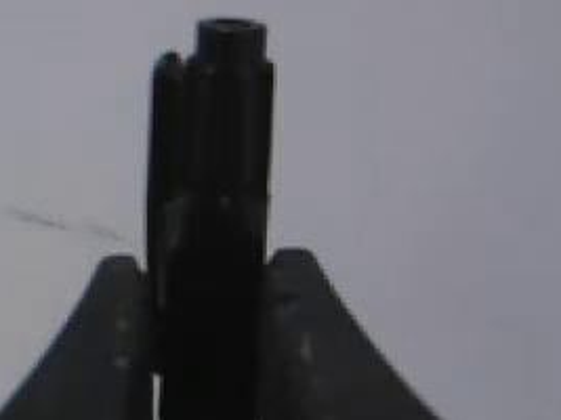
Depth estimate for the point at (324, 208), please. Measure in centimeters. Roughly is fine. Number only.
29
camera to the point at (158, 1) distance pls
Measure in centimeters. Roughly is fine. Number only.
28
Depth of the point at (53, 177) from the viewer in centimeters? Roughly is fine. Number only.
33
Compute the norm of the vector from the point at (324, 208) to the point at (93, 238). Measure in centimeters. Roughly is fine. Number only.
8
What distance separates the point at (93, 238) from the camera in centimeters? Roughly is fine. Number only.
33
The point at (154, 295) — depth in centimeters? Roughly is fine. Number only.
11
Kindly provide the distance between the point at (158, 1) and the point at (53, 177). Measure in centimeters. Roughly is fine. Number only.
8
I want to know how far the point at (362, 152) is from the camera. Measure in centimeters. Roughly is fine. Number only.
28
